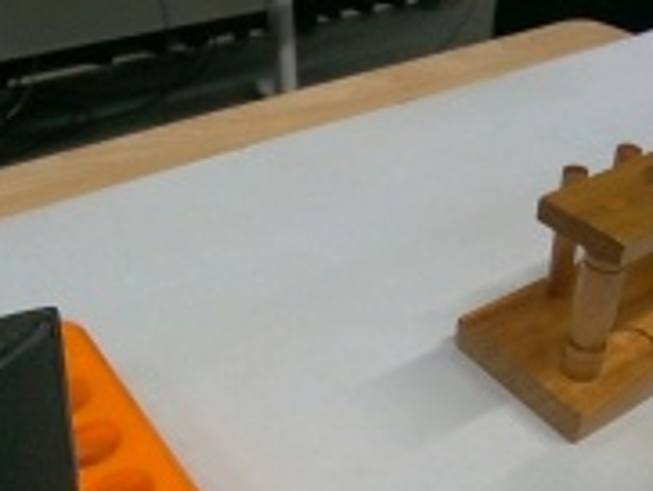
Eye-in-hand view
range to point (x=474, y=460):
10.6 inches
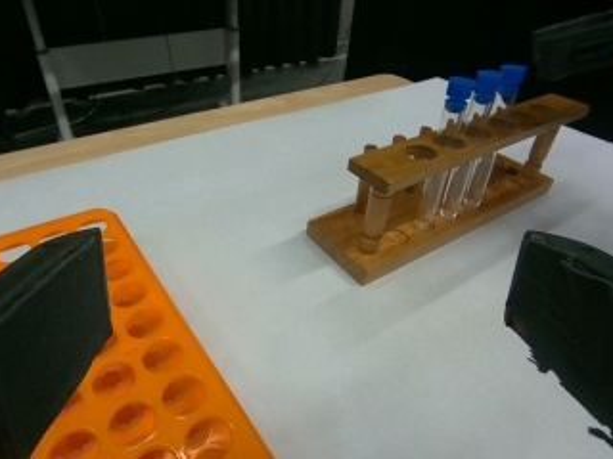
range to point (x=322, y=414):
8.7 inches
